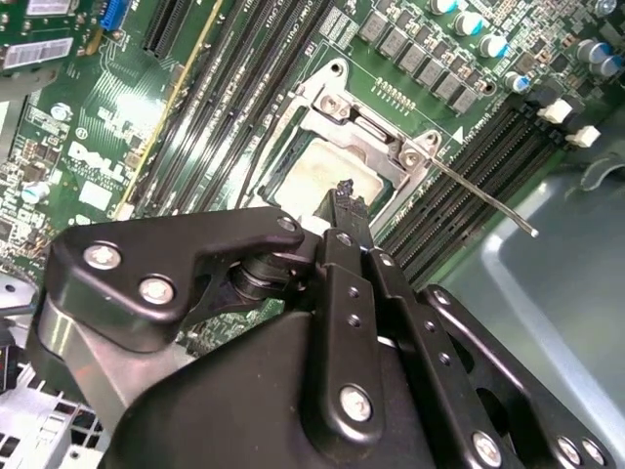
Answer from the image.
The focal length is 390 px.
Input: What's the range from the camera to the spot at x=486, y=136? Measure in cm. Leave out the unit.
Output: 18.1
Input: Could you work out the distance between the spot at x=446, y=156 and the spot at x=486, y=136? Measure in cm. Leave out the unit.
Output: 2.0
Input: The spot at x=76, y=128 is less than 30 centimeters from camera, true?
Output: Yes
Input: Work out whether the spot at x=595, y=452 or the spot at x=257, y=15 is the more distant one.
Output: spot at x=257, y=15
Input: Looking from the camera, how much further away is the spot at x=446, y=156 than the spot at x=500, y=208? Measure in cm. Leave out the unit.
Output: 5.1
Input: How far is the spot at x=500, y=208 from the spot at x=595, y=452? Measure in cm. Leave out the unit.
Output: 7.8
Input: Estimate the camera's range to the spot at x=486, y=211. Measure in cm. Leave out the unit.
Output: 20.1
